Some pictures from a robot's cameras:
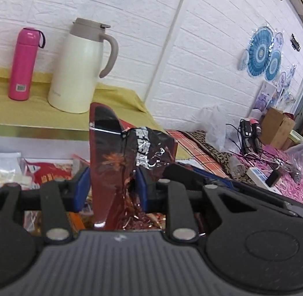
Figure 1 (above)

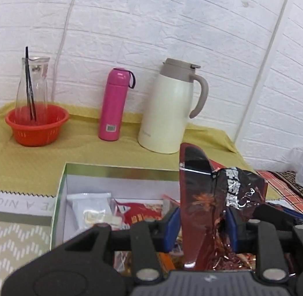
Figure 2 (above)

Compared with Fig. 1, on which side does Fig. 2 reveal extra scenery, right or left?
Left.
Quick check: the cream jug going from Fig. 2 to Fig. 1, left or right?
Left.
